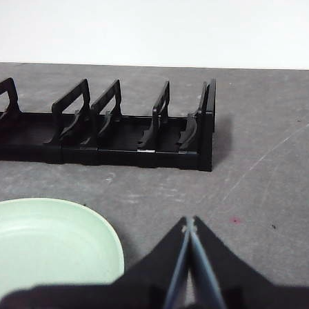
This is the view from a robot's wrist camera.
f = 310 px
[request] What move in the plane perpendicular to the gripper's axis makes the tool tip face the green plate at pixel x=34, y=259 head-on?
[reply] Left by 13.5cm, down by 10.1cm
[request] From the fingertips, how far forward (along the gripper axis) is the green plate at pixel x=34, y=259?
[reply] ~10.7cm
